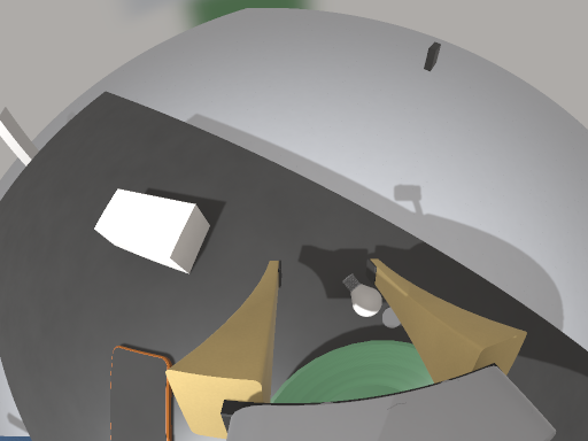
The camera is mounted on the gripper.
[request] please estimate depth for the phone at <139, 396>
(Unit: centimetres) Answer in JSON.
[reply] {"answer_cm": 15.3}
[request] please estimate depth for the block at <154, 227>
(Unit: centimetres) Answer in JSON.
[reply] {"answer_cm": 20.5}
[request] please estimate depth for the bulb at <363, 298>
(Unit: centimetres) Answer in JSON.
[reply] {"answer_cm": 18.2}
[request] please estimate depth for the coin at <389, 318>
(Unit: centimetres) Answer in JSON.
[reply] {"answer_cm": 19.1}
